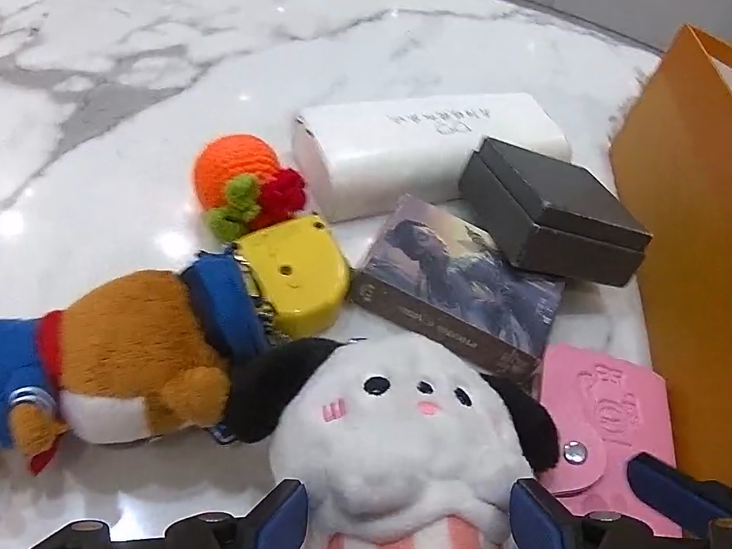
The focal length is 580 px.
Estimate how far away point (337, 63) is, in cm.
34.6
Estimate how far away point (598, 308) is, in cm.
28.7
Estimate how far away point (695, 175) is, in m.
0.259
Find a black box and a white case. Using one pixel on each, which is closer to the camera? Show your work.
Black box: pixel (553, 219), depth ~ 23.1 cm
White case: pixel (360, 156), depth ~ 25.8 cm
Comparison: 23.1 < 25.8
Answer: black box
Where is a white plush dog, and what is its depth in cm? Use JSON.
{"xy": [407, 450], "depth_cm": 12.8}
